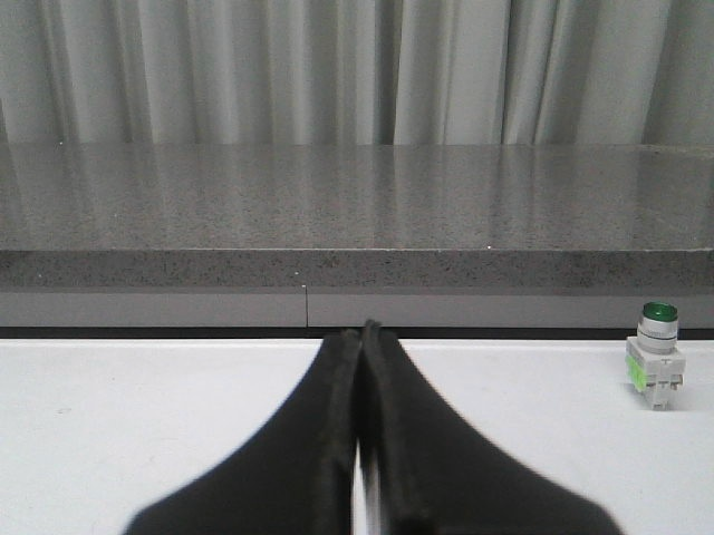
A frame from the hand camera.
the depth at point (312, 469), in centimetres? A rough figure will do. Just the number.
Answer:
6
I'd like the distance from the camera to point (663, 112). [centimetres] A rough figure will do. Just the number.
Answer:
114
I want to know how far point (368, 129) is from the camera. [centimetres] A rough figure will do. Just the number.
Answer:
109
